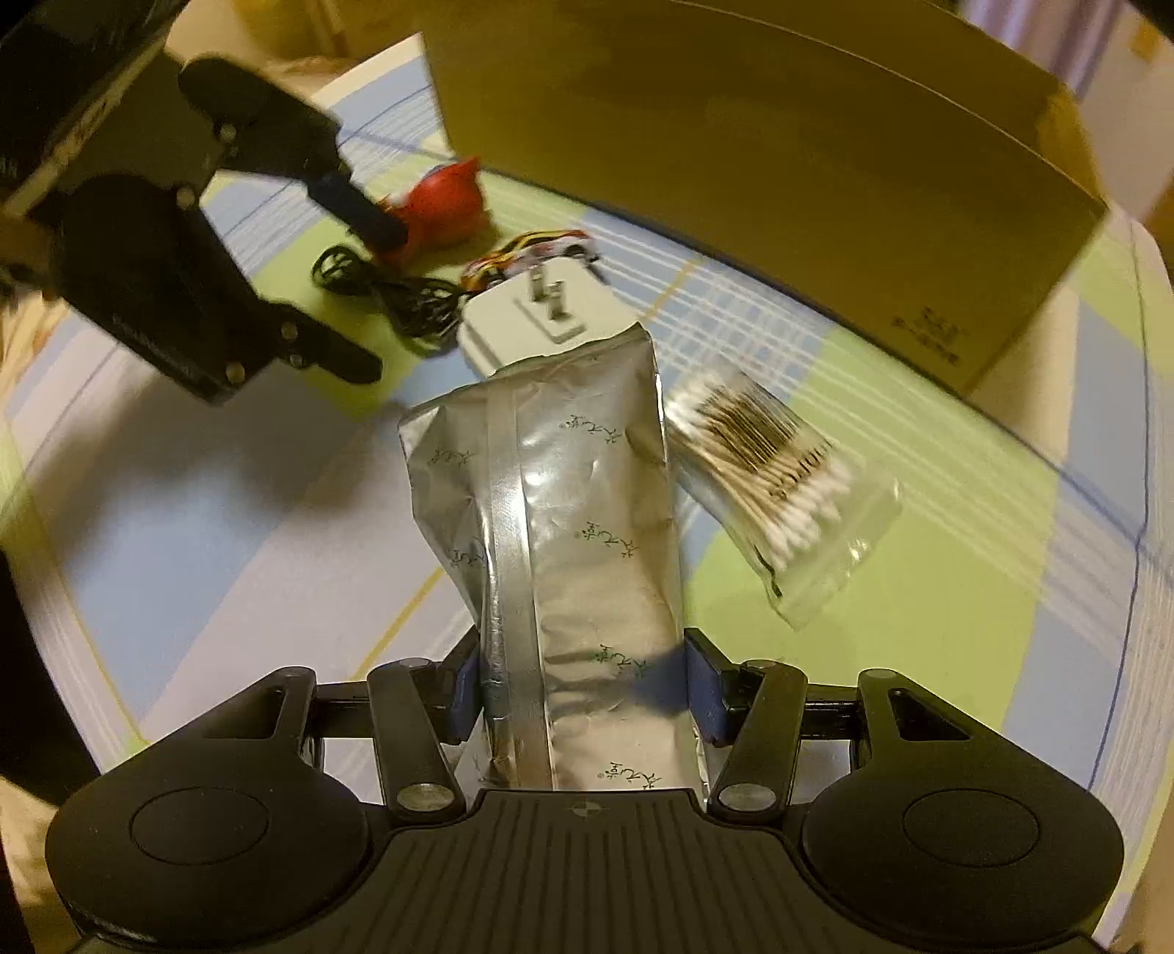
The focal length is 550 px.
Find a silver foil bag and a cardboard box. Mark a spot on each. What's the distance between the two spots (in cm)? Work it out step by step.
Silver foil bag: pixel (540, 472), depth ≈ 12.8 cm
Cardboard box: pixel (874, 157), depth ≈ 15.0 cm
Offset in the image plane ≈ 16.6 cm
Depth offset = 15.0 - 12.8 = 2.2 cm
Straight-line distance = √(offset in the image plane² + depth offset²) = √(16.6² + 2.2²) = 16.7 cm
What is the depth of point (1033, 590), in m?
0.180
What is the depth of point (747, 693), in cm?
9.3
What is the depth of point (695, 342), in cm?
23.0
